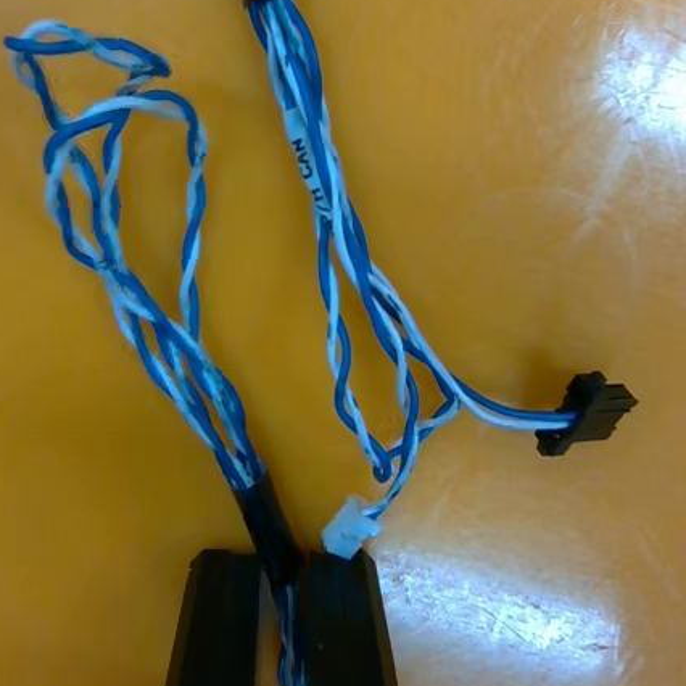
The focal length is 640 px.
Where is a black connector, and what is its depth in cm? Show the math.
Location: (591, 408)
Edges: (551, 456), (611, 383)
Apparent span = √((611 - 551)² + (456 - 383)²) = 94 px
Real span ≈ 1.3 cm
Depth = focal length × real span / apparent span = 640 × 1.3 / 94 = 8.9 cm
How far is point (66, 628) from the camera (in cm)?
10.4
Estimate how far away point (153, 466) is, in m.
0.095
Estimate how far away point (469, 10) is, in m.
0.077
